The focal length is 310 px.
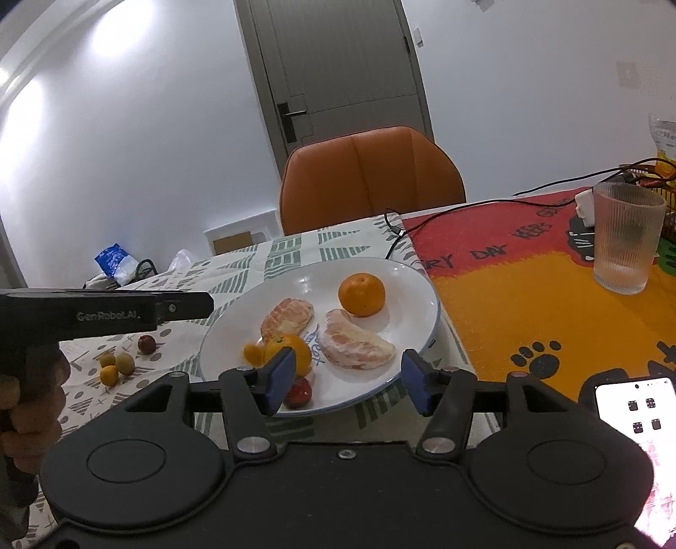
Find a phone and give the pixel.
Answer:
(634, 414)

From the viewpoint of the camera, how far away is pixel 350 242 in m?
0.484

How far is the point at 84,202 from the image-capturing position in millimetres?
1586

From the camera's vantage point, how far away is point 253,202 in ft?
5.658

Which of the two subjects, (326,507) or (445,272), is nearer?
(326,507)

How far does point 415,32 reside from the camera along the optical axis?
49.87 inches

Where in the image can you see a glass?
[625, 236]

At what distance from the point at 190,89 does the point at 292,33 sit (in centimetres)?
65.0

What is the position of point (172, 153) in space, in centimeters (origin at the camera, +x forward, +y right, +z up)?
(154.8, -103.2, 74.0)

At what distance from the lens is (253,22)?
1.256 m

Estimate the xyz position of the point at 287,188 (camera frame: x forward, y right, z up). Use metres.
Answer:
(0.745, -0.148, 0.221)

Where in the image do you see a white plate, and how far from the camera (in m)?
[405, 287], 0.283 m

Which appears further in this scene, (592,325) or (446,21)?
(446,21)

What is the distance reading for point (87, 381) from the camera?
0.298 meters

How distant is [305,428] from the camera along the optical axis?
0.667 feet

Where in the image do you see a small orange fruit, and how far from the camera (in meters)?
[253, 354], 0.261 meters

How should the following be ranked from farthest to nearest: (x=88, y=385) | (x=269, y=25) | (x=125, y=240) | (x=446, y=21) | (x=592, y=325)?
(x=125, y=240) > (x=269, y=25) > (x=446, y=21) > (x=88, y=385) > (x=592, y=325)

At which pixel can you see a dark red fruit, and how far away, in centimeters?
(298, 394), 20.7 centimeters

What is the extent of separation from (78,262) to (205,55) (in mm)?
1743

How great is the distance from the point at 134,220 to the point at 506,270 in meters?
2.114

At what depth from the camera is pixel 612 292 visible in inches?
9.46

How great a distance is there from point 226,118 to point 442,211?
148.6 cm
